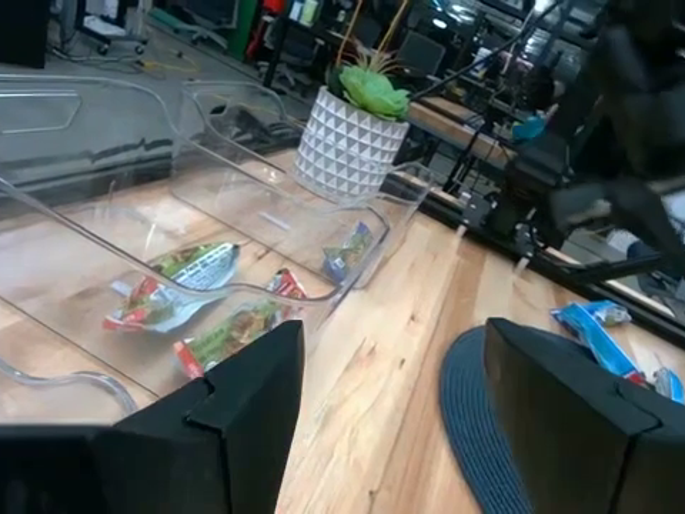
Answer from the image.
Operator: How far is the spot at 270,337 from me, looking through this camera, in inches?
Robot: 3.7 inches
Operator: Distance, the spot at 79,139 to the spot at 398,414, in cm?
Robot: 32.1 centimetres
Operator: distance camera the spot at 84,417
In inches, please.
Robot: 9.5 inches
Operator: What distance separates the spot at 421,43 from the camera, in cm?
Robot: 441.0 centimetres
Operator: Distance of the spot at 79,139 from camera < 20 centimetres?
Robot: no
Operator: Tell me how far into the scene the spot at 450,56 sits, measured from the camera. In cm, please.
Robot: 434.0 centimetres
